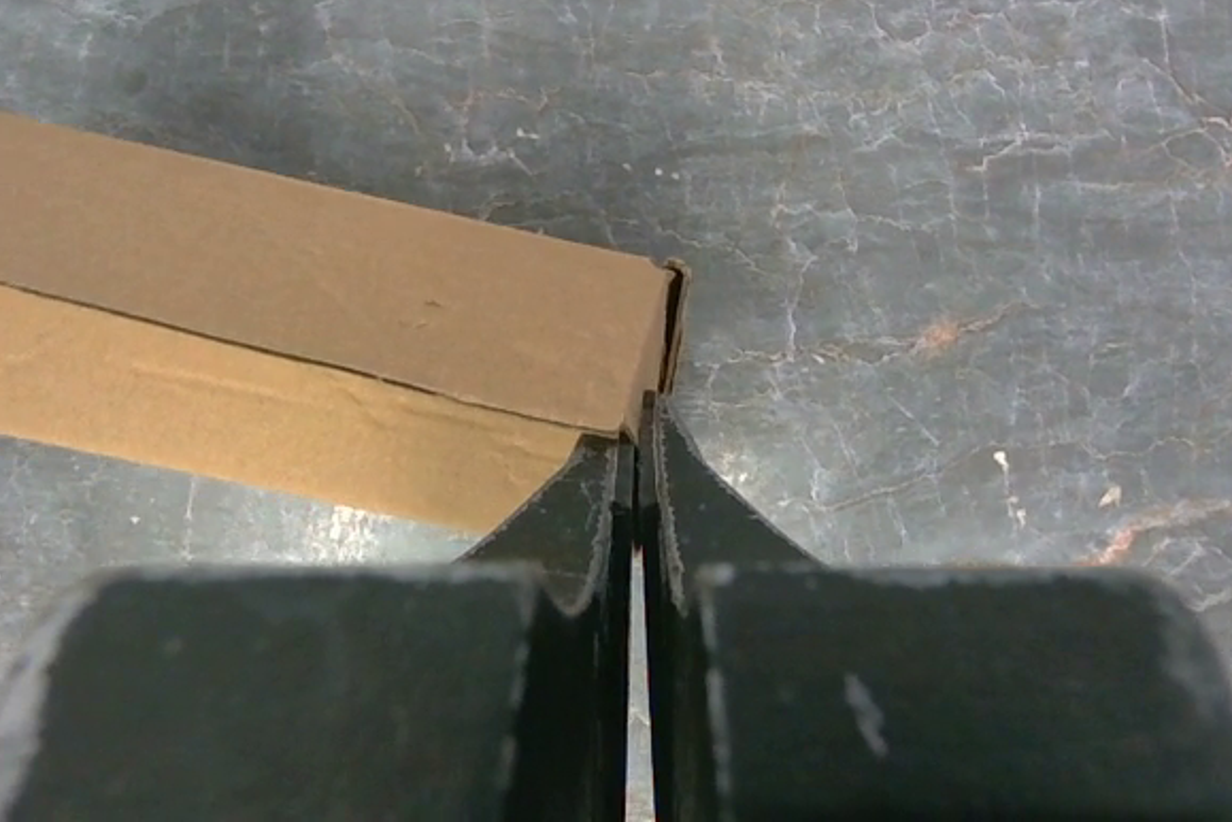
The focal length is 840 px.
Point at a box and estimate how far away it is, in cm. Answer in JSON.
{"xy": [186, 311], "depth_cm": 15.3}
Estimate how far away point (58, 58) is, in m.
0.357
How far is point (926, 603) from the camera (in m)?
0.033
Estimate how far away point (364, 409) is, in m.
0.149
